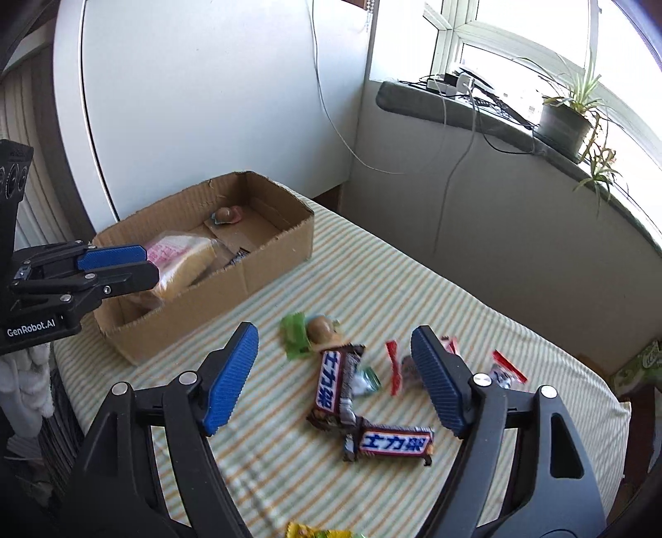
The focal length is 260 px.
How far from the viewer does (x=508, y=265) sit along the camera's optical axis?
0.53 metres

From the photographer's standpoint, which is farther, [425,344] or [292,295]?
[292,295]

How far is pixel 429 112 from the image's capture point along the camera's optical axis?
0.49 meters

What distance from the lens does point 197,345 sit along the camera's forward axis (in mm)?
212

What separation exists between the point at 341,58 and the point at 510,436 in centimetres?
70.6

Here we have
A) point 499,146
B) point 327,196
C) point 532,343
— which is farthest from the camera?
point 327,196

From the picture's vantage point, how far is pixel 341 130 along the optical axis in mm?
588

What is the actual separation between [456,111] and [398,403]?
1.849 ft

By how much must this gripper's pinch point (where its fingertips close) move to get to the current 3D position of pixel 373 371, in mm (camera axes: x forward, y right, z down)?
(84, 36, 62)

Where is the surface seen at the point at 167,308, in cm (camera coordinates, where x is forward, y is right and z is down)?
(17.6, -13.5, 3.8)

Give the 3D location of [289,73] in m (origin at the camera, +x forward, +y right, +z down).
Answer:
(0.372, -0.080, -0.348)

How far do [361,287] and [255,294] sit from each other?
11.8 cm

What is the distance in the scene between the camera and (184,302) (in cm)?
18.8

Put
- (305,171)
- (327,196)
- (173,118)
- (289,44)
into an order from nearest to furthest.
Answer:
(173,118) < (289,44) < (305,171) < (327,196)

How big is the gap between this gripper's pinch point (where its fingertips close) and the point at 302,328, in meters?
0.11

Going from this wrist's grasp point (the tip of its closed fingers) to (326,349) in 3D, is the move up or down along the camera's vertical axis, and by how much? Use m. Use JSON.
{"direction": "down", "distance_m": 0.044}

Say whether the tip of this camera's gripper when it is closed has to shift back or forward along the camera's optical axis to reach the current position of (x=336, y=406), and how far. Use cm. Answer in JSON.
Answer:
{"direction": "forward", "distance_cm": 4.6}

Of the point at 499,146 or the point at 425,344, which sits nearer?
the point at 425,344

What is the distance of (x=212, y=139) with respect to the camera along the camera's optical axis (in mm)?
341

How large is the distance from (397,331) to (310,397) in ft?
0.36

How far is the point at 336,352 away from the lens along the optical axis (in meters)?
0.21

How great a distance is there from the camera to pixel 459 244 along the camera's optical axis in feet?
1.98

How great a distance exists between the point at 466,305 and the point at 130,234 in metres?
0.44

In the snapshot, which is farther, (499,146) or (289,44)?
(499,146)

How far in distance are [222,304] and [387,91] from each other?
1.954 feet

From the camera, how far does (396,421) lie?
0.608 ft

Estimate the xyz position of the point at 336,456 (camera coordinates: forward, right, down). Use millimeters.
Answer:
(160, 4, 155)
